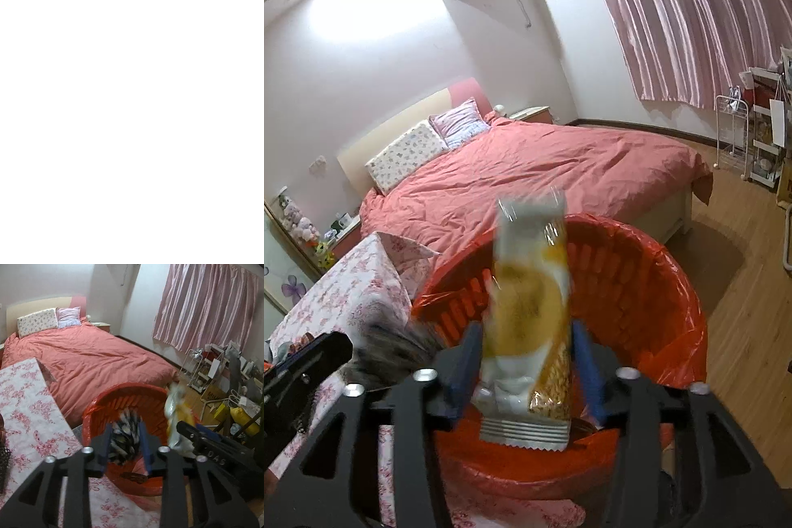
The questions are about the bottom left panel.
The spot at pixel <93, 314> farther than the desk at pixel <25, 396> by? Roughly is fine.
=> Something like 185 cm.
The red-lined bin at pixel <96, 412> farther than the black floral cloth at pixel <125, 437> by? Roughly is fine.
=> Something like 11 cm.
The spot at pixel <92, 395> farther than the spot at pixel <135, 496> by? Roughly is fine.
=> Something like 47 cm.
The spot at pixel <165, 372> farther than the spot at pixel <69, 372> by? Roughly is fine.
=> Something like 30 cm.
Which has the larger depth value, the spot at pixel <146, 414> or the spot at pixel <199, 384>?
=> The spot at pixel <199, 384> is deeper.
